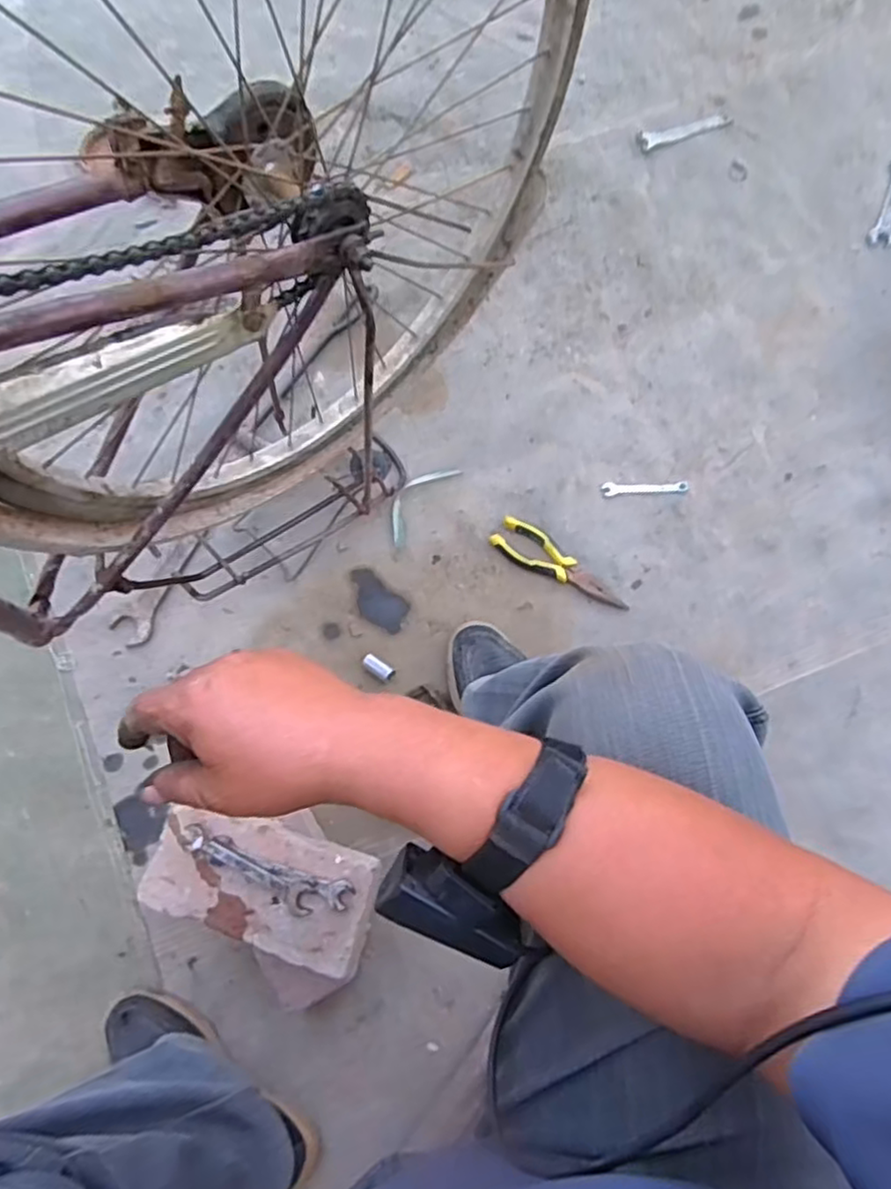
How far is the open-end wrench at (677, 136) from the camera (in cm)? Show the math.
Edge pixels: (637, 144), (731, 120)
Real span across the line of sight ≈ 14.7 cm
Span in the image = √((731 - 637)² + (144 - 120)²) = 97 px
Focal length ≈ 690 px
Distance = focal length × real span / span in the image = 690 × 14.7 / 97 = 104.6 cm
